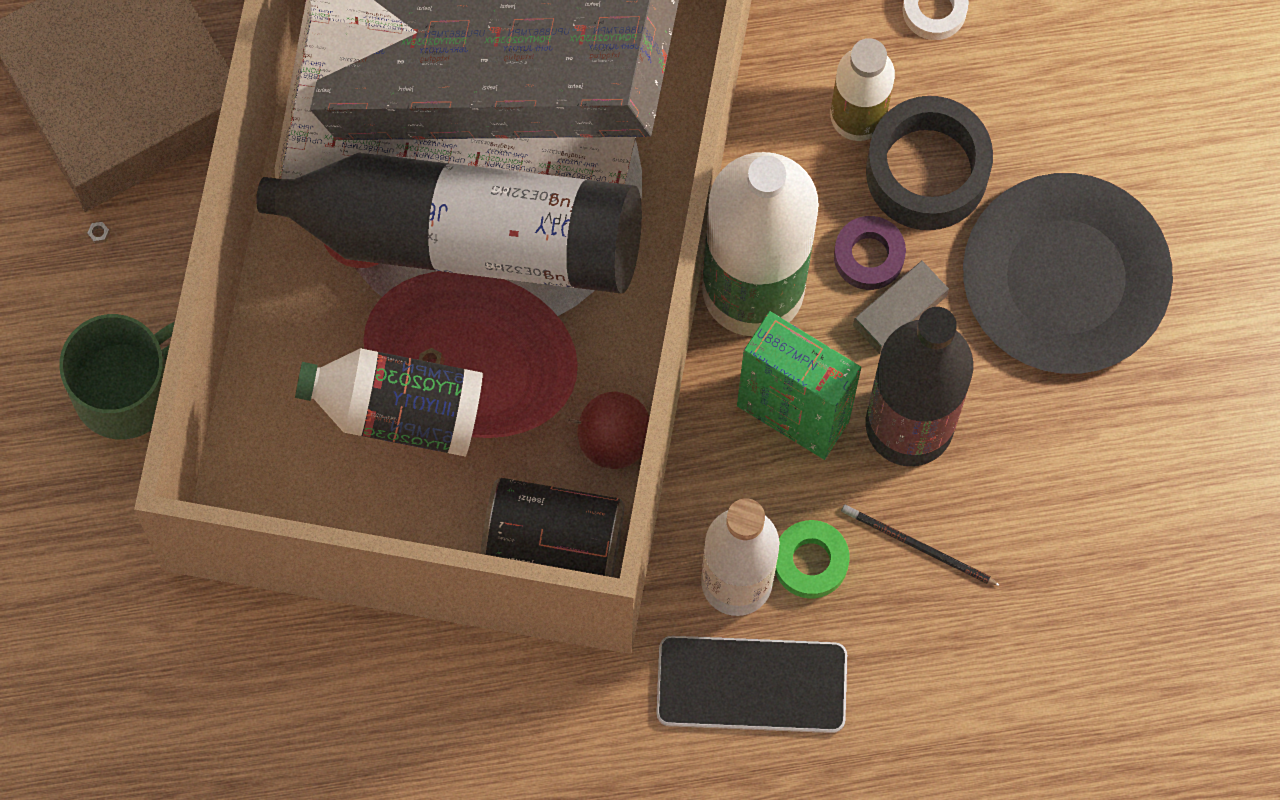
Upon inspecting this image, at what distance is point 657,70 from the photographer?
3.347 meters

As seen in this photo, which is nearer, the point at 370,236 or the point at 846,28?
the point at 370,236

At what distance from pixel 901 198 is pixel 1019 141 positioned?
0.135 m

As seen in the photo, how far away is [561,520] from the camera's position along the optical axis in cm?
346.0

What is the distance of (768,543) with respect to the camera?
3368 mm

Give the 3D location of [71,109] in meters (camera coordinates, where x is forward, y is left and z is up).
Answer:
(3.555, 0.481, 0.246)

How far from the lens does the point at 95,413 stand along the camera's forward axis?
3477 millimetres

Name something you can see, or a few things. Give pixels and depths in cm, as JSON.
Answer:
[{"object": "mug", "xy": [115, 374], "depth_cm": 356.4}, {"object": "pencil", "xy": [917, 545], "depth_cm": 352.9}]

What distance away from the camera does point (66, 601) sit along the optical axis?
3.517 metres

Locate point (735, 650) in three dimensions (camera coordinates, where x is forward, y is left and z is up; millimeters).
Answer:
(3503, -80, -209)

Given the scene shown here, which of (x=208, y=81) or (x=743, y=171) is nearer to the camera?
(x=743, y=171)

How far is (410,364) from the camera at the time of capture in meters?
3.392

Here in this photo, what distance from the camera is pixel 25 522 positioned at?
3.534 m

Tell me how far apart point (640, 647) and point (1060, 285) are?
47.8 cm

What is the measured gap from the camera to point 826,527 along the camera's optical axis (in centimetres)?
352.0

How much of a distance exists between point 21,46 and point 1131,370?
0.984 meters

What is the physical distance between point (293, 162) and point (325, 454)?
0.259m

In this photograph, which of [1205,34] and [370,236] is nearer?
[370,236]
